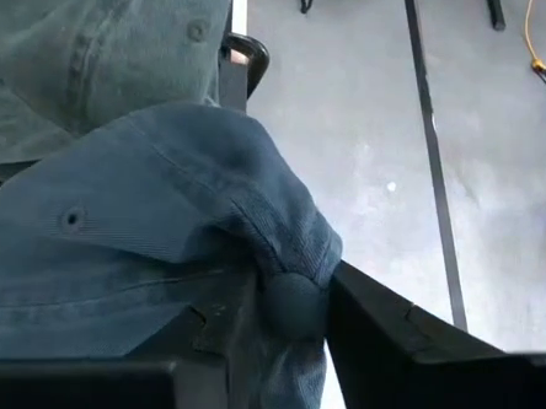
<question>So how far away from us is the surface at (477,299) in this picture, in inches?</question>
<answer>67.3</answer>
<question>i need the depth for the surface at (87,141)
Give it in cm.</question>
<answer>11.5</answer>
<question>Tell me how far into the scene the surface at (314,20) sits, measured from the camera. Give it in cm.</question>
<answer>189.7</answer>
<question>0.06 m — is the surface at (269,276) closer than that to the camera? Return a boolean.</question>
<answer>false</answer>
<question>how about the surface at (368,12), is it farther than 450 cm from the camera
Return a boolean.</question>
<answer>false</answer>
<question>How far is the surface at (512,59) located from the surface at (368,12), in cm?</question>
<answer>102.8</answer>
